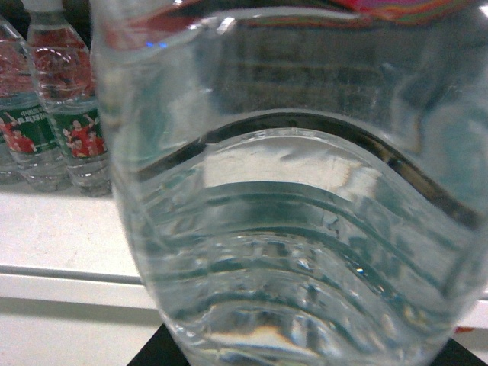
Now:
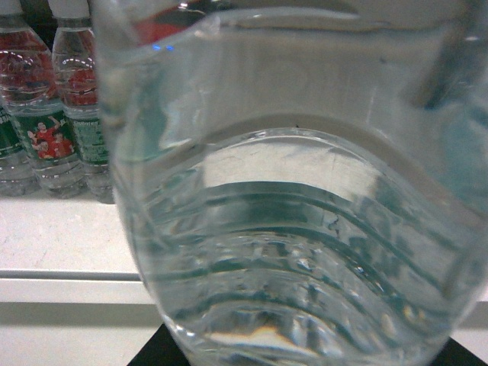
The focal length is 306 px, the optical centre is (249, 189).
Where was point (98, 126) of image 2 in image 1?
hidden
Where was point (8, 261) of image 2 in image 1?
[40, 259]
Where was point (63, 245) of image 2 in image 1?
[94, 245]
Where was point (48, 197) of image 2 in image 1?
[79, 195]
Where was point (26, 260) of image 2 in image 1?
[58, 259]
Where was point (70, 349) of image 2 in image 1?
[95, 345]
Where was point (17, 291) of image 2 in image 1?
[48, 290]
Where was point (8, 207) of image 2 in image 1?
[41, 203]
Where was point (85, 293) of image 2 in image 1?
[114, 296]
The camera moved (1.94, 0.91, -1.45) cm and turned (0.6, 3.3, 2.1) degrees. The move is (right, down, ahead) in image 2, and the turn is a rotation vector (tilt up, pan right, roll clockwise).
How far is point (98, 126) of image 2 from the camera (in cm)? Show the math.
In image 1: hidden, so can't triangulate
Depth ≈ 31.5 cm
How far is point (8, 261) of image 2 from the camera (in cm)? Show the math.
In image 1: (40, 259)
Lens distortion: small
Without the rotation = (40, 259) rotated by (-0.6, -3.3, -2.1) degrees = (15, 274)
Shift in y = 274 - 261 = 13 px
Pixels from centre = 274 - 189 = 85 px
Depth = (focal length × move down - pixels from centre × move ahead) / shift = (306 × 0.91 - 85 × (-1.45)) / 13 = (278.46 - (-123.25)) / 13 = 401.71 / 13 = 30.9 cm
